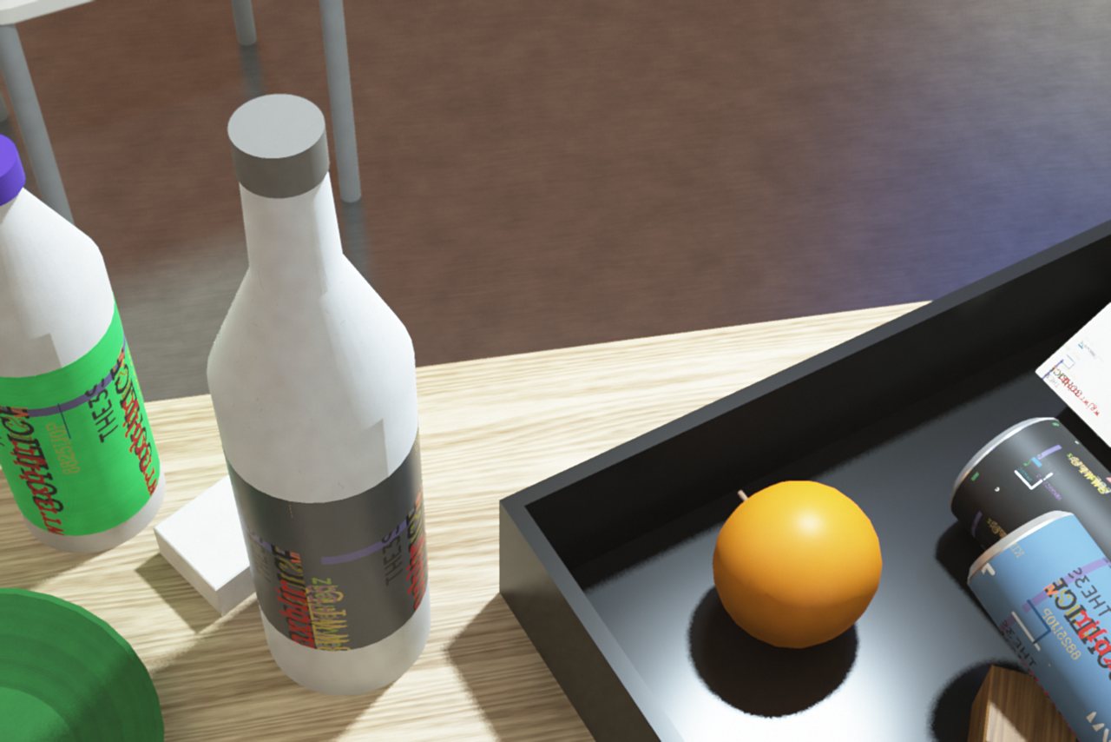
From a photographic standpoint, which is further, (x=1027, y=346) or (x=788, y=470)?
(x=1027, y=346)

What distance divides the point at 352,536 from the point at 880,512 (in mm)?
287

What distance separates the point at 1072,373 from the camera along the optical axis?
0.741m

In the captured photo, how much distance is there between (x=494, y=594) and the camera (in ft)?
2.380

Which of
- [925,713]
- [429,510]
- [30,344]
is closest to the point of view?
[30,344]

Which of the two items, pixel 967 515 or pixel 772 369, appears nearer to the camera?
pixel 967 515

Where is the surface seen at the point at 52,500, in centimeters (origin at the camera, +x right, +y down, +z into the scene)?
(-22.8, 5.8, 70.0)

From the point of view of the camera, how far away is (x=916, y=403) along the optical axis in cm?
80.2

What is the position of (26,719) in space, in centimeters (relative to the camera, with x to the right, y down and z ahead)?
(-23.1, 15.2, 67.4)

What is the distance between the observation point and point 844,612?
26.30 inches

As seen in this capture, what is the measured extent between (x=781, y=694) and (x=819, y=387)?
0.145 meters

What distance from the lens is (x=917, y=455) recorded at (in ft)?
2.561

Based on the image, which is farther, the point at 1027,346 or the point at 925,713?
the point at 1027,346

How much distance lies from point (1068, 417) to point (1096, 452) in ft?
0.079

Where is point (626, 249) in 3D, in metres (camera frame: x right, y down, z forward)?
(0.095, -0.163, 2.077)

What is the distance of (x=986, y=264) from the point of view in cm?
207.8

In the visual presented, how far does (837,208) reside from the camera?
7.020ft

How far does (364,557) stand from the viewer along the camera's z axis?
61.0 cm

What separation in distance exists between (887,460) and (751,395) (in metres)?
0.109

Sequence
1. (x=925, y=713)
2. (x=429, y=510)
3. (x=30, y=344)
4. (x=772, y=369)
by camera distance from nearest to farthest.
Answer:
(x=30, y=344)
(x=925, y=713)
(x=429, y=510)
(x=772, y=369)

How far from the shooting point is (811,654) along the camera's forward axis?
70.6cm

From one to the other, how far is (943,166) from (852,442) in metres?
1.507

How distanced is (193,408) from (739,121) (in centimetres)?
157.5
